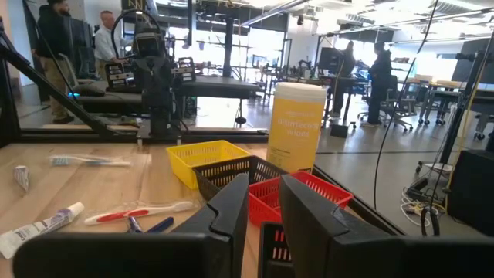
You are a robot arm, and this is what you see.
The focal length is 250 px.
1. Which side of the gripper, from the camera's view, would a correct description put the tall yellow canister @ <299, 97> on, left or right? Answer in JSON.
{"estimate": "right"}
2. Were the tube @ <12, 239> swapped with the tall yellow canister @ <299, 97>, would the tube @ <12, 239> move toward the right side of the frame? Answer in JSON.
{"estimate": "yes"}
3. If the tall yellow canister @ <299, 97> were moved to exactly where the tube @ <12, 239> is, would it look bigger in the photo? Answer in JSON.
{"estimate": "yes"}
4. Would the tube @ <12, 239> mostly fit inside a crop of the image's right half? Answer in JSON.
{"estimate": "no"}
